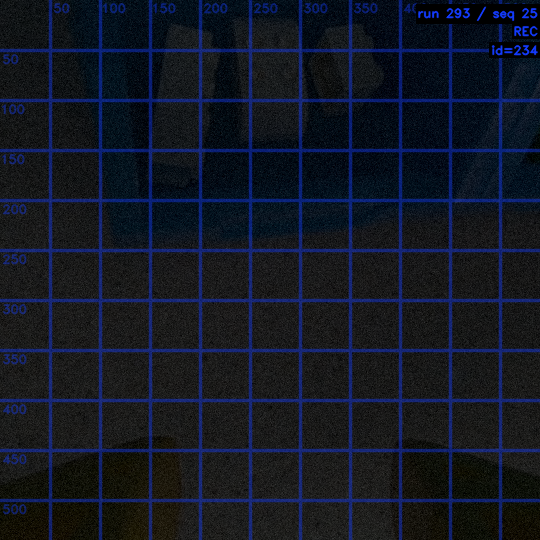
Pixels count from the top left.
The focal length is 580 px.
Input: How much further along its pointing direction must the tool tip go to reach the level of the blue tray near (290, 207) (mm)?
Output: 148 mm.
